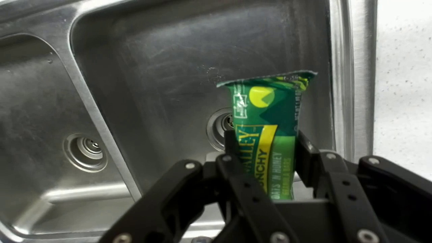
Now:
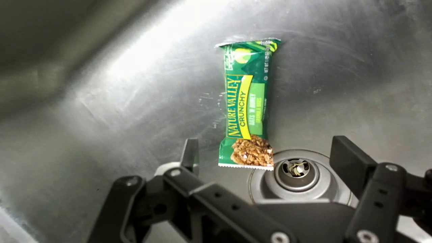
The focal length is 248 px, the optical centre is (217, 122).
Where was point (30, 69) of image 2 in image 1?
[111, 19]
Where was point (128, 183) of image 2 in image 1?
on the gripper
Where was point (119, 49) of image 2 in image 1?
[163, 25]
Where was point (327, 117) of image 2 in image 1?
hidden
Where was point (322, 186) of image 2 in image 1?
hidden
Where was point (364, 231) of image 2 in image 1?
on the gripper
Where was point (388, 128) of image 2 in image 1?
hidden
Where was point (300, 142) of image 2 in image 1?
hidden
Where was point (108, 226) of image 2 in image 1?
on the gripper
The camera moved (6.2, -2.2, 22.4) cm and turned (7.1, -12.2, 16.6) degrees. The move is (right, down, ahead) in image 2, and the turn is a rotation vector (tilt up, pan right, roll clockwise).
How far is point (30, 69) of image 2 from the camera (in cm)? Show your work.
Same point in image 1: (111, 19)
Lens distortion: small
Without the rotation = (111, 19) rotated by (-7.1, 12.2, -16.6) degrees = (153, 82)
Parallax in x = 153 - 30 = 123 px
Pixels from centre = 153 - 217 = -64 px
Depth = (focal length × move right - pixels from centre × move ahead) / parallax = (248 × 6.2 - (-64) × 22.4) / 123 = (1537.6 - (-1433.6)) / 123 = 2971.2 / 123 = 24.2 cm
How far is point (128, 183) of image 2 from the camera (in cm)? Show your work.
Same point in image 1: it moves with the camera, so can't triangulate
Estimated depth ≈ 10.5 cm
